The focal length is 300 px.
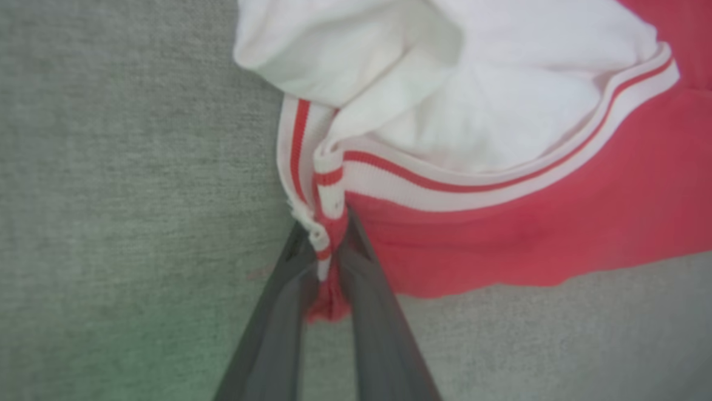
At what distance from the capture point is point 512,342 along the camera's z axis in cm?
13.0

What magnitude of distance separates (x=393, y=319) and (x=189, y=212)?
62 mm

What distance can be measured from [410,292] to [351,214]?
1.64 inches

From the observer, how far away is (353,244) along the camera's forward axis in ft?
0.278

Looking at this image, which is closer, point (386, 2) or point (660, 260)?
point (386, 2)

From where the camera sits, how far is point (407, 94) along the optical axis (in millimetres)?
94

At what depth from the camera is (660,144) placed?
0.144 m

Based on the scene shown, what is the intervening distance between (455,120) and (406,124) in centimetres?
1.7

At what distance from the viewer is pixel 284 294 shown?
0.222 feet

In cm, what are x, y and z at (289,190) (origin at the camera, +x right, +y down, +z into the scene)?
(-2.0, -0.3, 9.0)

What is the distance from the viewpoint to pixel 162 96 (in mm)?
78

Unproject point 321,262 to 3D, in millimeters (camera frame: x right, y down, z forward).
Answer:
(-10, 17, 81)

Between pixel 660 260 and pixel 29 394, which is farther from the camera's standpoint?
pixel 660 260

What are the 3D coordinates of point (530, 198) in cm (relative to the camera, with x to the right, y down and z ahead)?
(6.9, -0.1, 11.9)

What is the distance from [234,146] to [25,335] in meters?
0.076

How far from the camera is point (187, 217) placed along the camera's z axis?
0.082m

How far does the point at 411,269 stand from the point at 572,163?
8.0 centimetres

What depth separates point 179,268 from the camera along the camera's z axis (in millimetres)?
83

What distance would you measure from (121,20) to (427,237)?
0.114m

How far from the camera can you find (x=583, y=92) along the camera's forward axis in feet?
0.393

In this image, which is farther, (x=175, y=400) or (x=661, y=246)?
(x=661, y=246)
